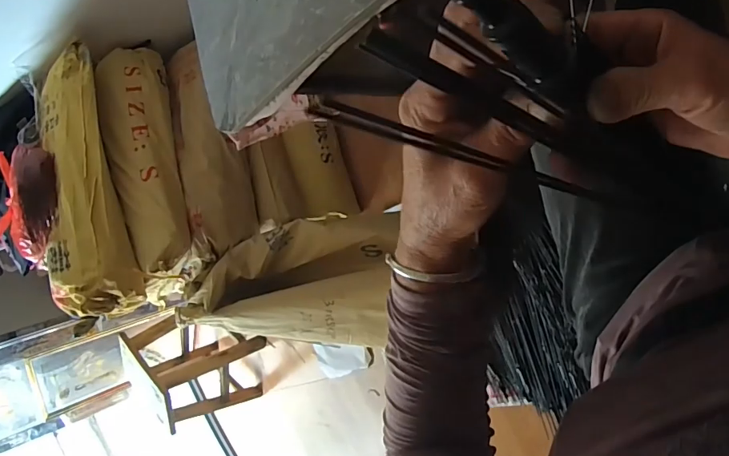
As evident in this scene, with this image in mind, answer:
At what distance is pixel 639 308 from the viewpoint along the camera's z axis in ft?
1.20

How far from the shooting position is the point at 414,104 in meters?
0.23

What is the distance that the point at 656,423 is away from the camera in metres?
0.20

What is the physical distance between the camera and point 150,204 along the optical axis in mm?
1114

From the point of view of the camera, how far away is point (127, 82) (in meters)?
1.20

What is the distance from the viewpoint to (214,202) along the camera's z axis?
1185mm

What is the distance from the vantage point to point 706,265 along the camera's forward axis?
30.4 centimetres

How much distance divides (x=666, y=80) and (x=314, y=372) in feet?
6.24

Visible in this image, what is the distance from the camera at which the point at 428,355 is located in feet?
1.02

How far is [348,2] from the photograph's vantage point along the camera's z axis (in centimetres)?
39.3

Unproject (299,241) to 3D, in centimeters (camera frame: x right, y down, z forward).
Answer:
(-16.1, 3.3, 120.6)

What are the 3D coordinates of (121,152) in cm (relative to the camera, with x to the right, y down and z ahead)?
(-64.4, -17.0, 115.6)

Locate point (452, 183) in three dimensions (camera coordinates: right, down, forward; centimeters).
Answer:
(4.1, -2.1, 22.8)
